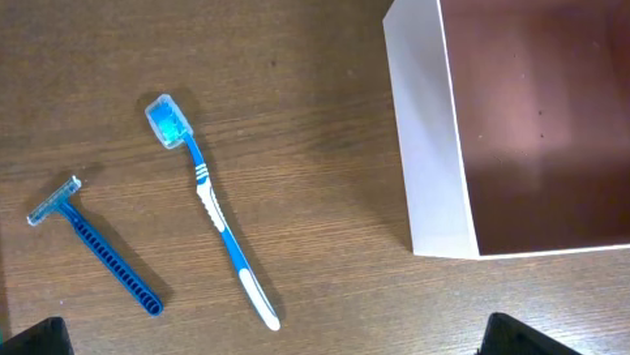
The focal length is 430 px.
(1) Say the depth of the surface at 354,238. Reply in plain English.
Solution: 322 millimeters.
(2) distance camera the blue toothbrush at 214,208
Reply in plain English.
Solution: I'd estimate 303 millimeters.
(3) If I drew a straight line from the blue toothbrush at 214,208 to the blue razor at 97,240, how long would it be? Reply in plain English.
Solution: Just about 87 millimeters.
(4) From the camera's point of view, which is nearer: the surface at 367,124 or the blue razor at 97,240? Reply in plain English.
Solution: The blue razor at 97,240 is the nearer one.
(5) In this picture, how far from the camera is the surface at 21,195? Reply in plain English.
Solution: About 293 millimeters from the camera.
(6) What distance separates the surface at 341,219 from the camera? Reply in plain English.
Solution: I'd say 323 millimeters.
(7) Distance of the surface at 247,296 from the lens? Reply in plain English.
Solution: Its depth is about 304 millimeters.
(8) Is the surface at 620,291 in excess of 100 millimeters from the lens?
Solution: Yep.
